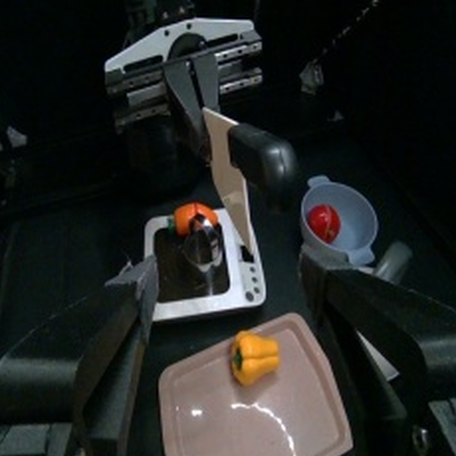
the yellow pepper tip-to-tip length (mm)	62
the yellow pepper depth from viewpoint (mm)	389
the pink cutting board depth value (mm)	383
